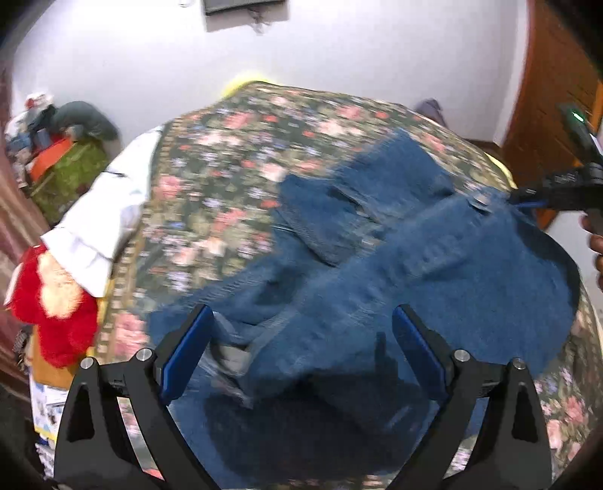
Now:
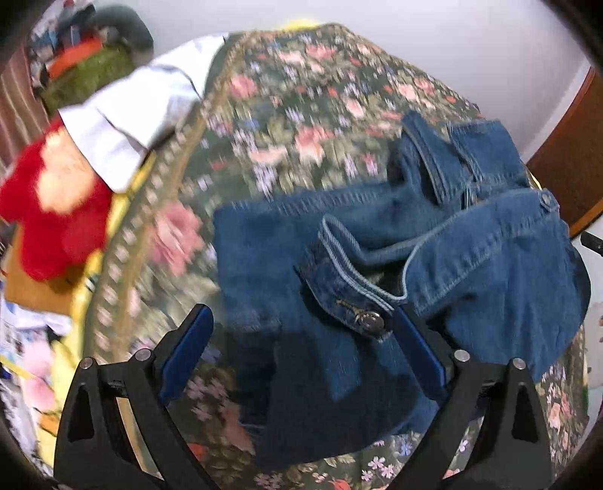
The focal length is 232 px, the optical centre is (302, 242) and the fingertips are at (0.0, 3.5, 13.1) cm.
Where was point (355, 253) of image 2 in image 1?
[225, 337]
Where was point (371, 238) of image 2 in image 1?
[253, 316]
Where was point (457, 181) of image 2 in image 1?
[338, 235]
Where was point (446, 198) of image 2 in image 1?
[331, 257]
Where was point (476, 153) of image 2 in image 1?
[370, 188]
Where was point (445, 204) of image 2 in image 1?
[335, 261]
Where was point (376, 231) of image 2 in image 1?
[256, 311]
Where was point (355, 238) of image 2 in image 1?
[232, 322]
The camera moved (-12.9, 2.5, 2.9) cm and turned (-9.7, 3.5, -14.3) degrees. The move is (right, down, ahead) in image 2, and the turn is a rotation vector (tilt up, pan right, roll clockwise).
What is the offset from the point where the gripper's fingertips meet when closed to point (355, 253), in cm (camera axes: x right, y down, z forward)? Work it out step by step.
In image 1: (225, 337)
Lens distortion: noticeable, but triangulation still works here
Corrected for the turn = (225, 337) rotated by (9.7, -3.5, 14.3) degrees = (197, 273)
Shift in x = 197 - 355 = -158 px
Pixels from centre = 197 - 302 = -105 px
Depth = (focal length · move right - pixels from centre · move ahead) / shift = (232 · (-12.9) - (-105) · 2.9) / (-158) = (-2992.8 - (-304.5)) / (-158) = -2688.3 / (-158) = 17.0 cm
Right of the camera = (x - centre x) · depth / focal length = (355 - 302) · 17.0 / 232 = 3.9 cm
Down from the camera = (y - centre y) · depth / focal length = (253 - 242) · 17.0 / 232 = 0.8 cm
Offset = (right, down, depth) - fingertips = (3.9, 0.8, 17.0) - (0.0, 3.5, 13.1) = (3.9, -2.7, 3.9) cm
Is that point where the fingertips would close? no
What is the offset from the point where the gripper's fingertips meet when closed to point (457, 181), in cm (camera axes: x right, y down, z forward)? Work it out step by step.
In image 1: (338, 235)
Lens distortion: too large to triangulate
Estimated depth ≈ 19.3 cm
Right of the camera ≈ 15.9 cm
Down from the camera ≈ -6.3 cm
Offset = (right, down, depth) - fingertips = (15.9, -6.3, 19.3) - (0.0, 3.5, 13.1) = (15.9, -9.8, 6.2) cm
Is that point where the fingertips would close? no
